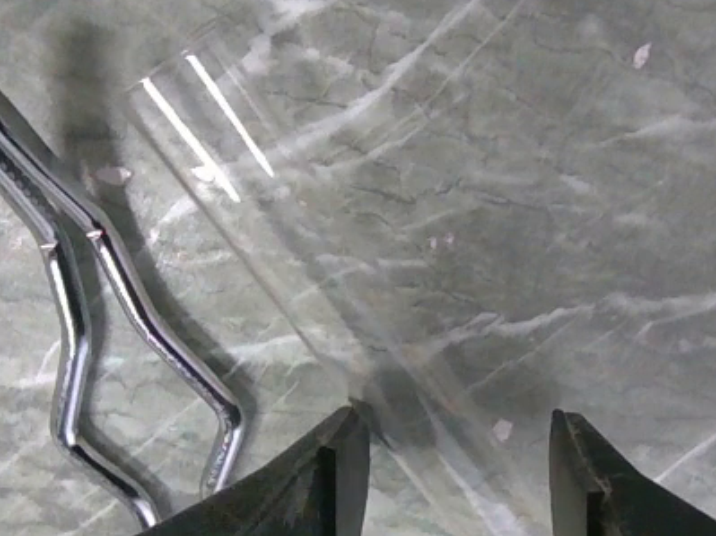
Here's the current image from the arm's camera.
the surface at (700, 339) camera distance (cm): 14.2
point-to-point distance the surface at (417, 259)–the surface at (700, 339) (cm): 5.8
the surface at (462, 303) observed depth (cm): 14.1
